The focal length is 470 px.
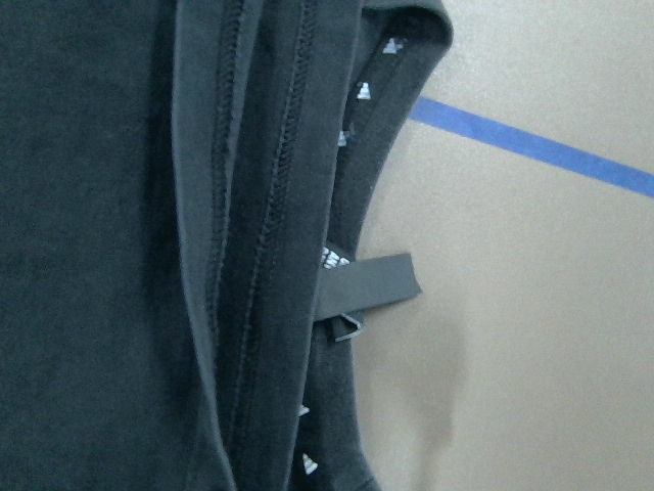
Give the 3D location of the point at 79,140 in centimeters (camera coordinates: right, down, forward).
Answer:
(-7.9, -3.3, 15.1)

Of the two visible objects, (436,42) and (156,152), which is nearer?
(156,152)

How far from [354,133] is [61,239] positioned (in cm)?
10.4

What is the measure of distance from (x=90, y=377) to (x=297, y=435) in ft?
0.23

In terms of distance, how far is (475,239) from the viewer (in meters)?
0.18

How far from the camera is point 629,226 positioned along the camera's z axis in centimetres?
19.9

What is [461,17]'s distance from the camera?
19.0cm

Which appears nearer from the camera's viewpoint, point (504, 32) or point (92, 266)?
point (92, 266)

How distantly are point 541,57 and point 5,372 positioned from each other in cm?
22.6

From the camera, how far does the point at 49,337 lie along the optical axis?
145 millimetres

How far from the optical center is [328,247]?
16.2cm

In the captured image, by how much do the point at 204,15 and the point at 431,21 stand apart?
8.2 cm

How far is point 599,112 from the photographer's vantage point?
0.658 ft

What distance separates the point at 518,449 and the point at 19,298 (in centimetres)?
18.3

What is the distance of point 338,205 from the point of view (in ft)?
0.56

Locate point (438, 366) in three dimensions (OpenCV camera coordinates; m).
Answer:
(0.041, 0.046, 0.177)

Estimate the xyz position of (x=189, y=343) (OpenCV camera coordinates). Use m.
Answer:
(-0.044, 0.032, 0.152)

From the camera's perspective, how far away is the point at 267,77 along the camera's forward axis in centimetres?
16.2

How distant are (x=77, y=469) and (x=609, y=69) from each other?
0.826 feet

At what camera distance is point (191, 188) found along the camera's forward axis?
0.15 m

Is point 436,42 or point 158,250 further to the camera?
point 436,42
